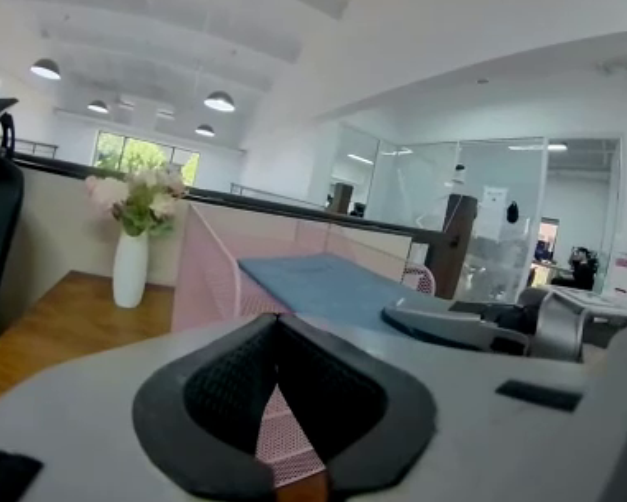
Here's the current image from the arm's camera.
Prompt: How far into the scene is pixel x=66, y=153, counting from the camera, in feet?
Response: about 11.8ft

Prompt: Checking: how far is pixel x=265, y=208 from my camera right now, in feet?
Response: about 2.5ft

Prompt: What's the depth to pixel x=387, y=55, in feet?
Response: about 6.2ft

Prompt: Okay, pixel x=481, y=130 versus pixel x=431, y=50: which one's closer to the camera?
Response: pixel x=431, y=50

Prompt: Estimate the distance from the camera to pixel x=394, y=99. I need it in feet.
Response: about 7.1ft

Prompt: Where along the depth axis is pixel x=412, y=223, counting from the camera, in feet?
Response: about 13.4ft

Prompt: In three-dimensional space, how far apart are pixel x=394, y=99 and pixel x=431, y=50, in feet?
Response: about 2.2ft

